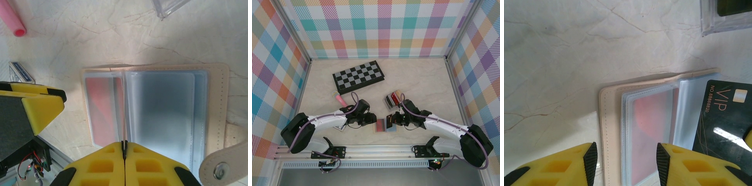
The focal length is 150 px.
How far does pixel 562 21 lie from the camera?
3.23 inches

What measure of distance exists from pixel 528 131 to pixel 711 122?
149 millimetres

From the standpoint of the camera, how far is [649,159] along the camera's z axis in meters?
0.16

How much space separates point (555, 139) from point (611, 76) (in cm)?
5.7

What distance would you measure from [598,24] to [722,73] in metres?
0.17

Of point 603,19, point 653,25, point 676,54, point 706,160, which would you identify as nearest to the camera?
point 706,160

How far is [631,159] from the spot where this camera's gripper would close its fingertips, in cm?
5.7

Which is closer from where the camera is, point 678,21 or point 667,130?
point 678,21

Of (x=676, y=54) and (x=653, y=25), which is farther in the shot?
(x=676, y=54)

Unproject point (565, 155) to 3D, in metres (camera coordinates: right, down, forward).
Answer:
(-0.029, 0.030, 0.072)

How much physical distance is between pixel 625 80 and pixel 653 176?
0.12 metres

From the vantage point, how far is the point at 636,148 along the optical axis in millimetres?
143

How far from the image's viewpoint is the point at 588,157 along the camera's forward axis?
0.08 m

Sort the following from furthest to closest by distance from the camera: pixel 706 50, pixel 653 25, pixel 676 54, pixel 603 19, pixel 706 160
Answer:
pixel 706 50 → pixel 676 54 → pixel 653 25 → pixel 603 19 → pixel 706 160

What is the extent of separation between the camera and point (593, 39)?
9.4 centimetres

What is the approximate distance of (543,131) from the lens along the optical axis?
0.09m

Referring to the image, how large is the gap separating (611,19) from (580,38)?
0.02m

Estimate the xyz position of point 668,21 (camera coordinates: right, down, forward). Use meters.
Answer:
(0.034, -0.058, 0.121)

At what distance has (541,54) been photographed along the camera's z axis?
8.1cm

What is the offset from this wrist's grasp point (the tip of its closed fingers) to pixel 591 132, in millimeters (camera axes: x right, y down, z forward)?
(-26, -6, 20)

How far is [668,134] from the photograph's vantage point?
0.542 feet

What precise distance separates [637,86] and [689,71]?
0.07m

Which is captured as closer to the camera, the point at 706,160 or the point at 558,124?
the point at 706,160

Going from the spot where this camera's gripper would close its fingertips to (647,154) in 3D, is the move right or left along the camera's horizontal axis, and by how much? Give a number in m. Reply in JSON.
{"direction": "right", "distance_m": 0.021}

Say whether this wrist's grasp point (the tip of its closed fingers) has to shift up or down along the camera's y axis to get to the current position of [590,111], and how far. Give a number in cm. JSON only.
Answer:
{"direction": "up", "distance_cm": 2.2}

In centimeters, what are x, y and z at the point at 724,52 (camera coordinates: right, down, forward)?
(11.9, -4.9, 18.2)

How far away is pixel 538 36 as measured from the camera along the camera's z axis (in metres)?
0.08
